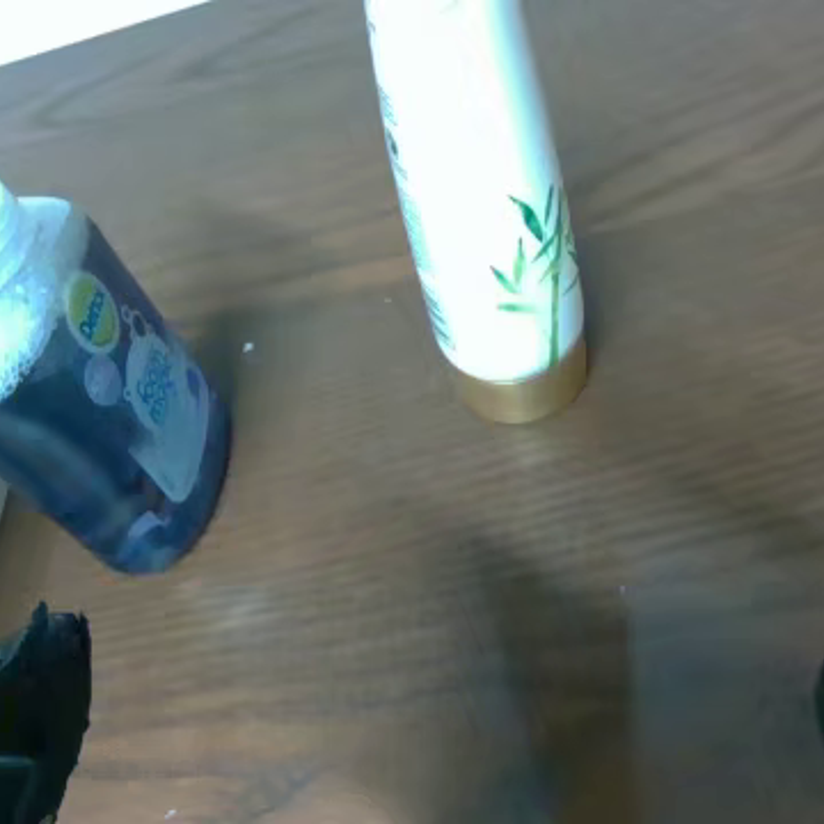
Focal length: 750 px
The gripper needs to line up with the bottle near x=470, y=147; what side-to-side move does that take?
right 0.4 centimetres
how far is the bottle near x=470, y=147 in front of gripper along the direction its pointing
11.0 centimetres
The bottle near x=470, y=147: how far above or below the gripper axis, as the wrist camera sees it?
up 5.5 centimetres
